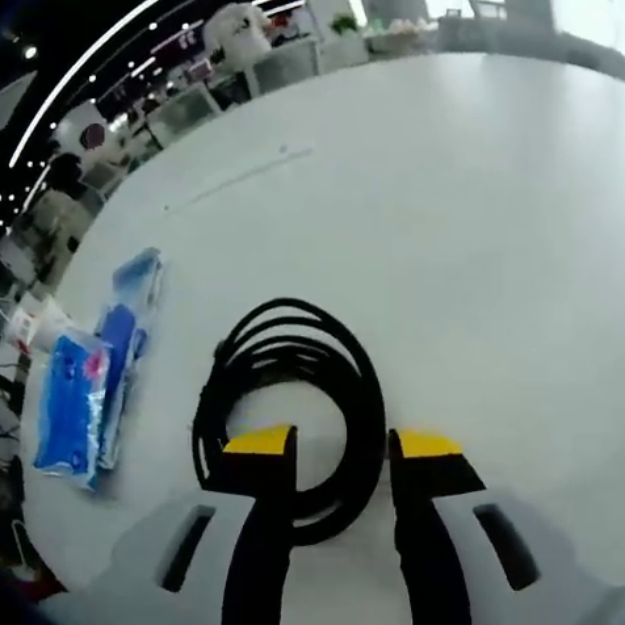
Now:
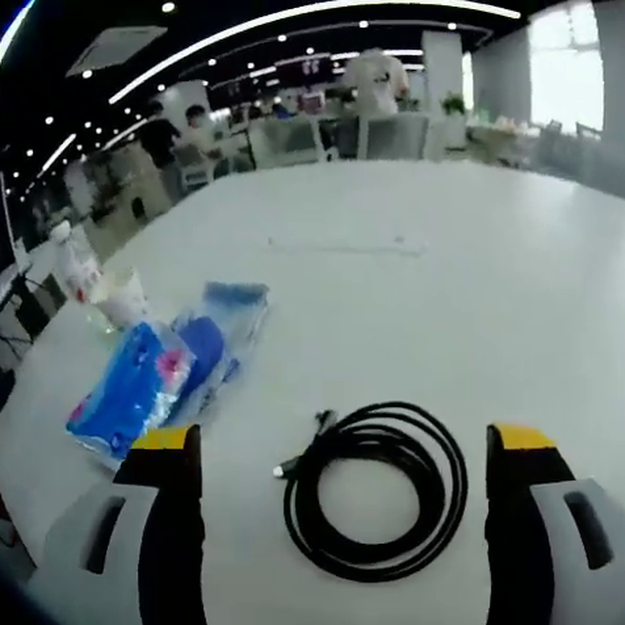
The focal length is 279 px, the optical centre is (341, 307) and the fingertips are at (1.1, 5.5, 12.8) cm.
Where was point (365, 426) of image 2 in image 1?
[255, 345]
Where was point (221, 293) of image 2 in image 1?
[125, 275]
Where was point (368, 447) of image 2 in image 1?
[265, 369]
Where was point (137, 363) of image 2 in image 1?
[69, 377]
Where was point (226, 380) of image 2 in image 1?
[138, 354]
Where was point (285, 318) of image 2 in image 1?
[184, 272]
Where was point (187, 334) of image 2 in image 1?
[106, 329]
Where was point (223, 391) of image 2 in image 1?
[142, 367]
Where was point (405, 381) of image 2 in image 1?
[303, 287]
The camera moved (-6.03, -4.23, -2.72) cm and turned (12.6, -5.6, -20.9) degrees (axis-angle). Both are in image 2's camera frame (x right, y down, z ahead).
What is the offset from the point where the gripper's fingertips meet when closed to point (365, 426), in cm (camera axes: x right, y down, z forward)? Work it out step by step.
Match in image 1: (255, 345)
Lens distortion: small
Without the rotation = (255, 345) rotated by (-12.6, 5.6, 20.9) degrees = (262, 377)
Shift in x = 262 − 365 = -103 px
Pixels from centre = 262 − 341 = -79 px
Depth = (focal length × move right − pixels from centre × move ahead) ÷ shift = (279 × (-6.03) − (-79) × (-2.72)) ÷ (-103) = (-1682.37 − 214.88) ÷ (-103) = -1897.25 ÷ (-103) = 18.4 cm
Right of the camera ≈ 1.7 cm
Down from the camera ≈ 8.4 cm
From the fingertips = (right, down, depth) − fingertips = (1.7, 8.4, 18.4) − (1.1, 5.5, 12.8) = (0.6, 2.9, 5.6) cm
Between the fingers? no
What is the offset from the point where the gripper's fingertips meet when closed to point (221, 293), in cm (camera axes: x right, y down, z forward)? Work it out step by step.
Match in image 1: (125, 275)
Lens distortion: too large to triangulate
Depth ≈ 29.9 cm
Right of the camera ≈ -13.8 cm
Down from the camera ≈ -1.6 cm
From the fingertips = (right, down, depth) − fingertips = (-13.8, -1.6, 29.9) − (1.1, 5.5, 12.8) = (-14.9, -7.1, 17.1) cm
Between the fingers? no
